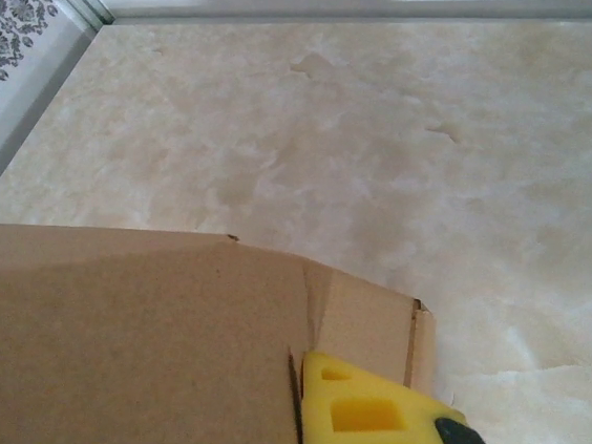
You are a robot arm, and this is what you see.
- Roughly how far is the point at <80, 220> from the point at <189, 163> in the actual scene? Give it in centimeters. Leave out the unit.
= 13.4
- Does the point at <189, 163> sit beyond the 90 cm mark from the camera? True or false?
= False.
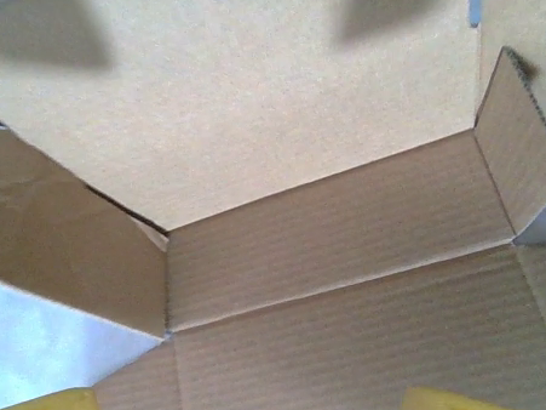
- Roughly how far is the point at <172, 160> from the point at <164, 335> in the actual scene? Give it in centimeters. Leave out the unit.
= 7.9
- Does the point at <85, 169> sit beyond the 8 cm mark from the camera? True or false?
= True.
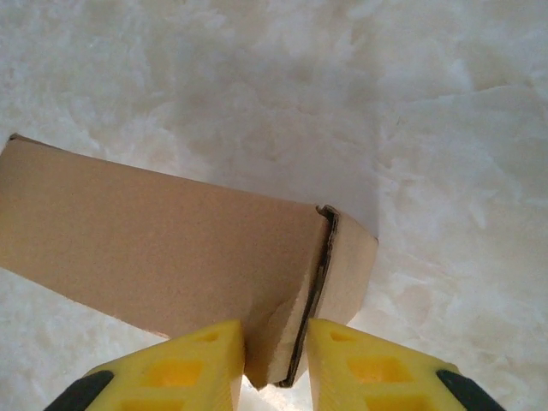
- Roughly how far is the point at <62, 376> from the point at <503, 89> in the actual scene? Give it in centimeters. Leave out the unit.
= 43.4
- Does the point at <527, 348> sit beyond the 32 cm mark from the camera? True or false?
= False.
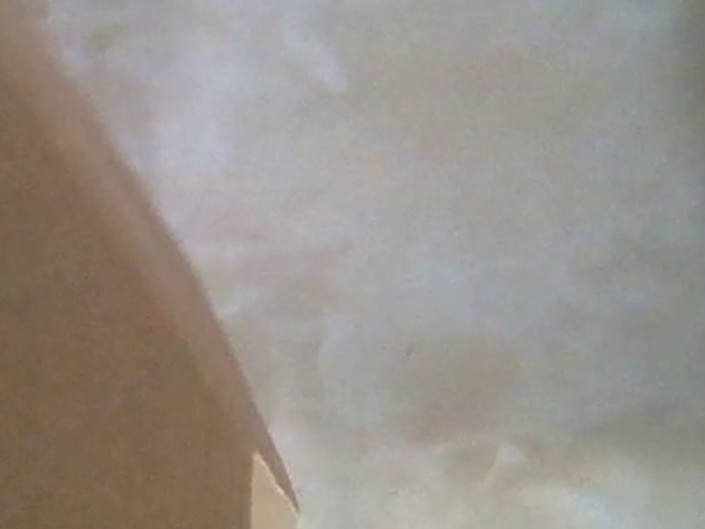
- Roughly how far is the point at <666, 336> from the point at <303, 444> in the actual scene? Give it in centimeters. Leave out the unit.
= 7.0
- Does the point at <410, 188> sit beyond the 10 cm mark from the camera? True or false?
= True.
